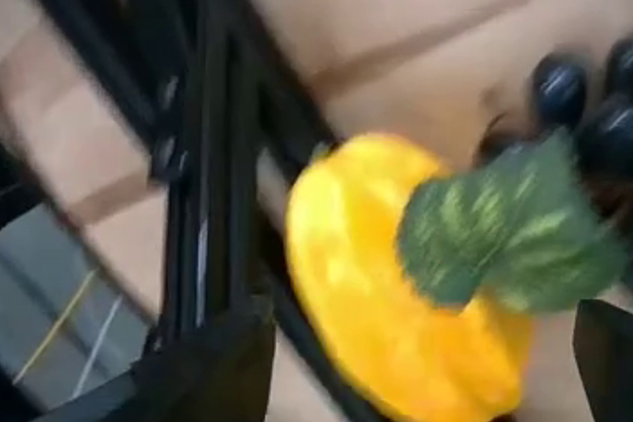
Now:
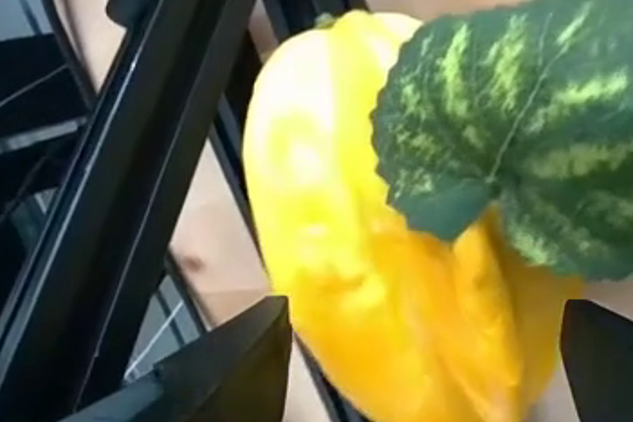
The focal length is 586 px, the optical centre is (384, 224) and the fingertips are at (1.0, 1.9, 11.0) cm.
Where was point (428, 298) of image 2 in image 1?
[450, 343]
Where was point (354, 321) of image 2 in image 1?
[395, 364]
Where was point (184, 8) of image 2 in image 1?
[215, 166]
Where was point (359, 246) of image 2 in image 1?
[389, 317]
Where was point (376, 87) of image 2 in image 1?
[391, 218]
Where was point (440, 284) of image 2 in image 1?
[458, 333]
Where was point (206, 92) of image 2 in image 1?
[244, 220]
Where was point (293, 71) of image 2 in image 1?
[314, 202]
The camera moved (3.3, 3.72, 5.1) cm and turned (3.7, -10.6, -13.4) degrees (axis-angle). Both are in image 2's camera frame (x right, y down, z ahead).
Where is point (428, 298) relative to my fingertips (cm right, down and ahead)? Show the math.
In image 1: (450, 343)
Lens distortion: small
Corrected for the turn = (450, 343) rotated by (-3.7, 10.6, 13.4) degrees = (528, 413)
Shift in y = 413 - 298 = 115 px
Pixels from centre = 413 - 224 = 189 px
Depth = (focal length · move down - pixels from centre · move ahead) / shift = (586 · 3.72 - 189 · 5.1) / 115 = (2179.92 - 963.9) / 115 = 1216.02 / 115 = 10.6 cm
Right of the camera = (x - centre x) · depth / focal length = (428 - 384) · 10.6 / 586 = 0.8 cm
Down from the camera = (y - centre y) · depth / focal length = (298 - 224) · 10.6 / 586 = 1.3 cm
From the fingertips = (right, down, depth) - fingertips = (0.8, 1.3, 10.6) - (1.0, 1.9, 11.0) = (-0.2, -0.6, -0.4) cm
Between the fingers? yes
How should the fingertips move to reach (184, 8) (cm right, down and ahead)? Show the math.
In image 1: (215, 166)
Lens distortion: small
Corrected for the turn = (215, 166) rotated by (-3.7, 10.6, 13.4) degrees = (340, 181)
Shift in y = 181 - 8 = 173 px
Pixels from centre = 181 - 224 = -43 px
Depth = (focal length · move down - pixels from centre · move ahead) / shift = (586 · 3.72 - (-43) · 5.1) / 173 = (2179.92 - (-219.3)) / 173 = 2399.22 / 173 = 13.9 cm
Right of the camera = (x - centre x) · depth / focal length = (184 - 384) · 13.9 / 586 = -4.7 cm
Down from the camera = (y - centre y) · depth / focal length = (8 - 224) · 13.9 / 586 = -5.1 cm
From the fingertips = (right, down, depth) - fingertips = (-4.7, -5.1, 13.9) - (1.0, 1.9, 11.0) = (-5.7, -7.0, 2.9) cm
Between the fingers? no
